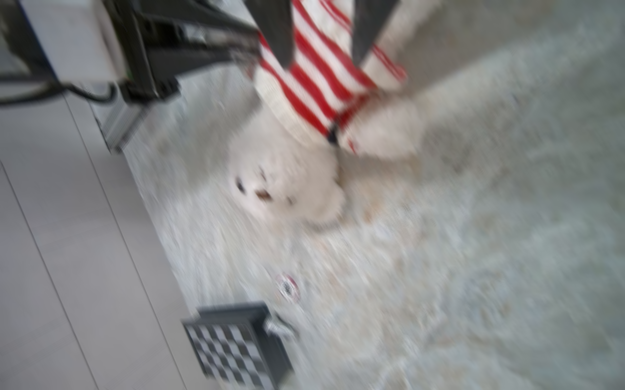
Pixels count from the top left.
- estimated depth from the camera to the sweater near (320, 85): 0.156 meters
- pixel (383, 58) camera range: 0.142 meters
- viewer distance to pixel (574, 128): 0.161 meters
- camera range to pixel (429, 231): 0.226 meters
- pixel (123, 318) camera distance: 0.500 meters
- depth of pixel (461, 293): 0.224 meters
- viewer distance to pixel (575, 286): 0.180 meters
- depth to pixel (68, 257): 0.465 meters
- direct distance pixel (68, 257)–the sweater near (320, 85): 0.659 meters
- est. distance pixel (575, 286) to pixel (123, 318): 0.767 meters
